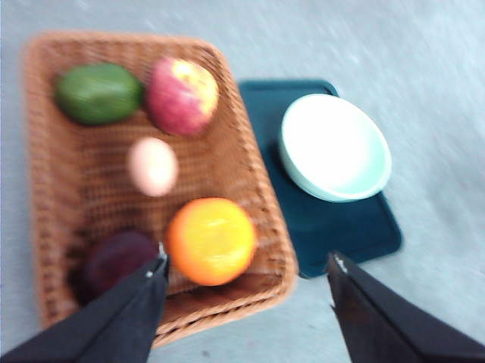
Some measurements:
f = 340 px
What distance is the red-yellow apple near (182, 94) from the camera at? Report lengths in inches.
13.0 in.

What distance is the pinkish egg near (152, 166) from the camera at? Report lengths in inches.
12.6 in.

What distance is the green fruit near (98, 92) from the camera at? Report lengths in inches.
12.6 in.

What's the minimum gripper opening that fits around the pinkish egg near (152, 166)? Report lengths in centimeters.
4.8 cm.

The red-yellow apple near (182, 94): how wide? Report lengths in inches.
2.8 in.

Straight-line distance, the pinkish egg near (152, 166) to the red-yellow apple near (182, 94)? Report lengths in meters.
0.075 m.

